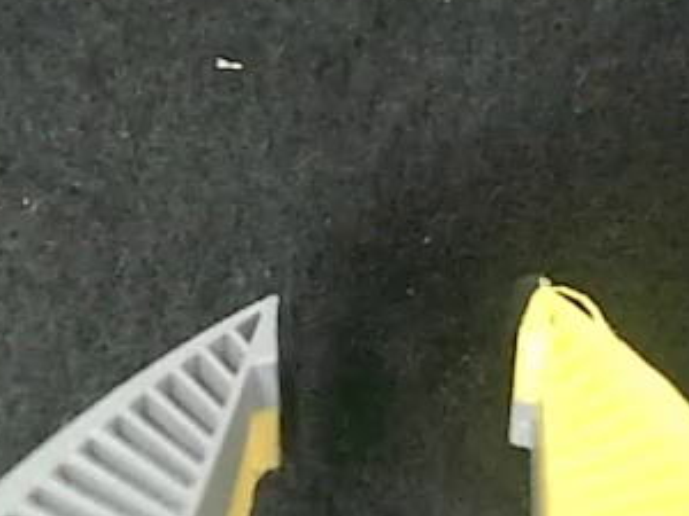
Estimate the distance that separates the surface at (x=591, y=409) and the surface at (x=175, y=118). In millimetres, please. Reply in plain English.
Close to 62 millimetres.
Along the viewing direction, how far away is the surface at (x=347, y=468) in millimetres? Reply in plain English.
Somewhere near 141 millimetres.
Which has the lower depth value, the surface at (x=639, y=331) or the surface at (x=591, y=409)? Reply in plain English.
The surface at (x=591, y=409) is the nearer one.
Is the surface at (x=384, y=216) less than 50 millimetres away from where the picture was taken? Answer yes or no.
no
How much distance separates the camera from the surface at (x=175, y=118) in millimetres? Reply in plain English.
It's roughly 133 millimetres from the lens.
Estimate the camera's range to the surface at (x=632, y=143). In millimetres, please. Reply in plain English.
134 millimetres.
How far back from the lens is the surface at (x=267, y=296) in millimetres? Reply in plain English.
136 millimetres or so.
